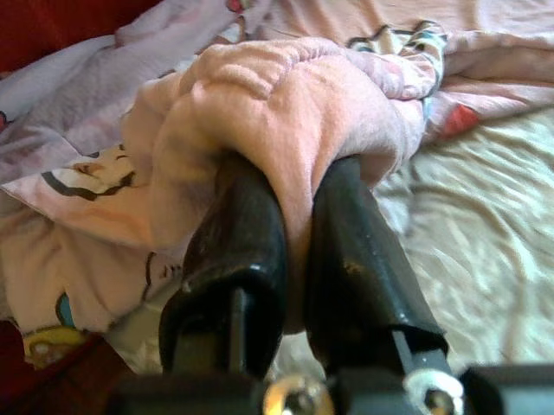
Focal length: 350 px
Query: What depth does the camera see point (196, 40) at in inches? Digits only.
Result: 16.5
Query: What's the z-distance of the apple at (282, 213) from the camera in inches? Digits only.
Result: No apple visible.
Query: Depth estimate for the pink blanket at (286, 96), please. (Unit: inches) Digits only.
Result: 2.8
